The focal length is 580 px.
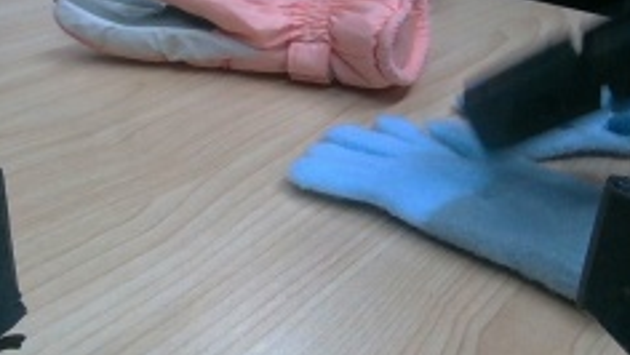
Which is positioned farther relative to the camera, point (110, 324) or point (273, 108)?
point (273, 108)

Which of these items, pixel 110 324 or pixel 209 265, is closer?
pixel 110 324

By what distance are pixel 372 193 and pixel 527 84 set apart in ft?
0.21

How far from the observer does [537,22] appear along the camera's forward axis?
0.43 meters

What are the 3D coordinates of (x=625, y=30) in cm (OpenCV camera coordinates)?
(8.9, -4.3, 17.9)

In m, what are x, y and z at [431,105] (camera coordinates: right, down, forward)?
(0.058, -0.037, 0.305)

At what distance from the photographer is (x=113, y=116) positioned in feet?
0.90

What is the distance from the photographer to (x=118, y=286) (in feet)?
0.59

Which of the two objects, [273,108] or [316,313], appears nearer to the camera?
[316,313]

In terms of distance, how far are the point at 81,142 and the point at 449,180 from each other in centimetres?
15.9

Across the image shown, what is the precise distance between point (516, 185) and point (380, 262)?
0.220ft

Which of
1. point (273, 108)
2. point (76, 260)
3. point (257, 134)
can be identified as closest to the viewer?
point (76, 260)

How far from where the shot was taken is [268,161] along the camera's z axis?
0.820 feet

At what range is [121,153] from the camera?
0.809ft

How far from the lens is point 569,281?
188 millimetres

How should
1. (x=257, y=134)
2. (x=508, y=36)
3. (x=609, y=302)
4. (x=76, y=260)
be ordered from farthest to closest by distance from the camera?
(x=508, y=36) → (x=257, y=134) → (x=76, y=260) → (x=609, y=302)

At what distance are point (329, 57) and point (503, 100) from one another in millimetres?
117

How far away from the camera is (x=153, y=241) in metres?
0.20

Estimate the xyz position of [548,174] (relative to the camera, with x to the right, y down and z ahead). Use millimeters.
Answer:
(91, -1, 240)

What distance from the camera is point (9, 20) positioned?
384mm

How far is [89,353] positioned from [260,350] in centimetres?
4.8

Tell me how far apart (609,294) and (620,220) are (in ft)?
0.04

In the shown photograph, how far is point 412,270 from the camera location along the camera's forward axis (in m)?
0.20
